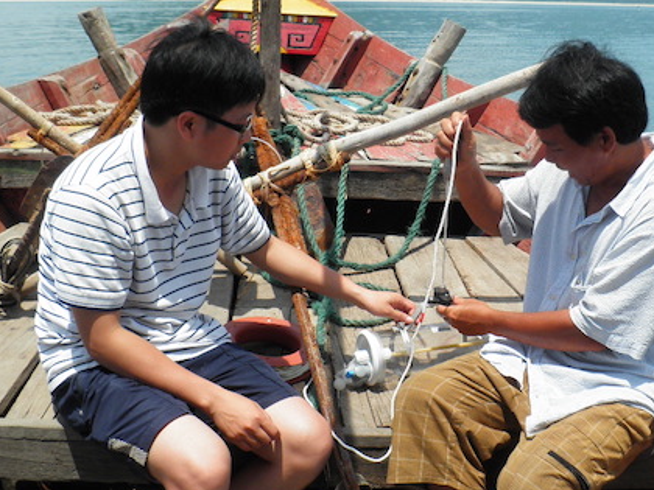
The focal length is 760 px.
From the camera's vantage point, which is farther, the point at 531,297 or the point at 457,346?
the point at 457,346

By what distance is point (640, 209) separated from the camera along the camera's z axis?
6.82 feet

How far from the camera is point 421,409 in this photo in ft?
7.53

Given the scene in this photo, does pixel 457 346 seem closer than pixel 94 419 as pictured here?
No

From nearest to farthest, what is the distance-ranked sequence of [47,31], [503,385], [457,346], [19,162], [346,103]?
[503,385]
[457,346]
[19,162]
[346,103]
[47,31]

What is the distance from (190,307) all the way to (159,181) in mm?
409

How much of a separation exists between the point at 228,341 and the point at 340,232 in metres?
1.28

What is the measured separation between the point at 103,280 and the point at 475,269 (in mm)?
2350

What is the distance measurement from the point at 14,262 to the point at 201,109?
1.80m

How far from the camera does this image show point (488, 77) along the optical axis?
2648cm

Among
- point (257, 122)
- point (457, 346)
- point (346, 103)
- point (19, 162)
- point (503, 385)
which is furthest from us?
point (346, 103)

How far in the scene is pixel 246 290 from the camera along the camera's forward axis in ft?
12.5

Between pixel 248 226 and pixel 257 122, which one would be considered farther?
pixel 257 122

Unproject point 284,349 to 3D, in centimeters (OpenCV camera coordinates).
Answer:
(-16, 39, 293)

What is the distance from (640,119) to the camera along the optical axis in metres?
2.05

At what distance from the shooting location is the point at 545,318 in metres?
2.19

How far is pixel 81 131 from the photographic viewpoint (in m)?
5.20

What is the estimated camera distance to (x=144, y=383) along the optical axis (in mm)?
2136

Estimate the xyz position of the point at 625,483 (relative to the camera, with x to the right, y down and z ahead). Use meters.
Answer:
(0.95, 0.76, 2.38)

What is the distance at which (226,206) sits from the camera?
2.42 metres

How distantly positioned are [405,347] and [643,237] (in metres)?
1.23

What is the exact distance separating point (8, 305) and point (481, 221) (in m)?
2.05

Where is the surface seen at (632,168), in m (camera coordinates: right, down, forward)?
(0.92, -0.23, 2.20)
